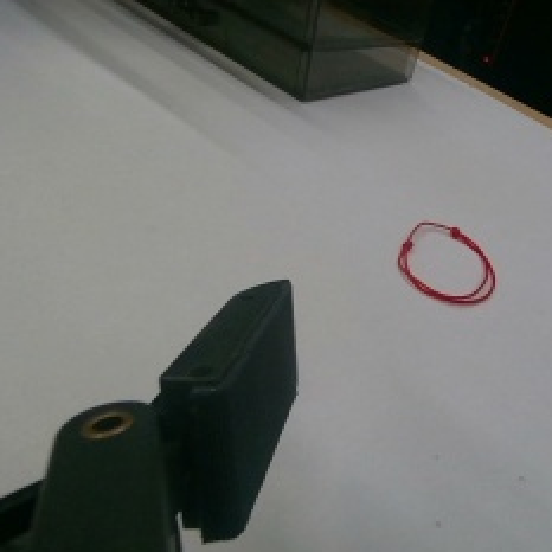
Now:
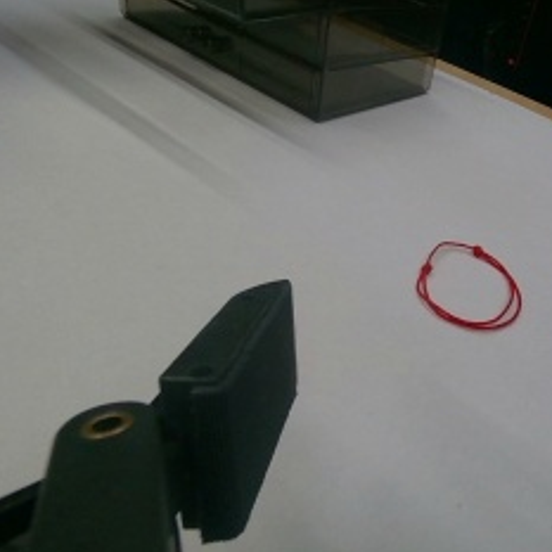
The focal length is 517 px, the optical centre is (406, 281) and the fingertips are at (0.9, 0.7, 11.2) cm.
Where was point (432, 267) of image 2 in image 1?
[412, 244]
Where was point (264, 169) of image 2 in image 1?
[251, 143]
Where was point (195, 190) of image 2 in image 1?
[184, 159]
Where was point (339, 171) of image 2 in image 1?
[324, 150]
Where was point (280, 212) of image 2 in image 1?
[268, 185]
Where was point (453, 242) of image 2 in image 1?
[433, 223]
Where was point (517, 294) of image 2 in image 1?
[491, 273]
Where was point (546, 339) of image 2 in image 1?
[519, 317]
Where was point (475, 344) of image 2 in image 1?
[452, 319]
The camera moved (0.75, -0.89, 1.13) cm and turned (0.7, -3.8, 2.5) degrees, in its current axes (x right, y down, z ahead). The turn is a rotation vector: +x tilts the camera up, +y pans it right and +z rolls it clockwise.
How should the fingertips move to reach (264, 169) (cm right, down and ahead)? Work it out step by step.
In image 1: (251, 143)
Lens distortion: small
Corrected for the turn = (251, 143) rotated by (-0.7, 3.8, -2.5) degrees = (283, 158)
Parallax in x = 283 - 264 = 19 px
Pixels from centre = 283 - 406 = -123 px
Depth = (focal length * move right - pixels from centre * move ahead) / parallax = (517 * 0.75 - (-123) * 1.13) / 19 = (387.75 - (-138.99)) / 19 = 526.74 / 19 = 27.7 cm
Right of the camera = (x - centre x) * depth / focal length = (264 - 406) * 27.7 / 517 = -7.6 cm
Down from the camera = (y - centre y) * depth / focal length = (169 - 281) * 27.7 / 517 = -6.0 cm
Offset = (right, down, depth) - fingertips = (-7.6, -6.0, 27.7) - (0.9, 0.7, 11.2) = (-8.5, -6.7, 16.5) cm
Between the fingers? no
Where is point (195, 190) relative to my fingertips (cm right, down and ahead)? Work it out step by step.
In image 1: (184, 159)
Lens distortion: small
Corrected for the turn = (184, 159) rotated by (-0.7, 3.8, -2.5) degrees = (219, 177)
Parallax in x = 219 - 195 = 24 px
Pixels from centre = 219 - 406 = -187 px
Depth = (focal length * move right - pixels from centre * move ahead) / parallax = (517 * 0.75 - (-187) * 1.13) / 24 = (387.75 - (-211.31)) / 24 = 599.06 / 24 = 25.0 cm
Right of the camera = (x - centre x) * depth / focal length = (195 - 406) * 25.0 / 517 = -10.2 cm
Down from the camera = (y - centre y) * depth / focal length = (190 - 281) * 25.0 / 517 = -4.4 cm
Offset = (right, down, depth) - fingertips = (-10.2, -4.4, 25.0) - (0.9, 0.7, 11.2) = (-11.1, -5.1, 13.8) cm
Between the fingers? no
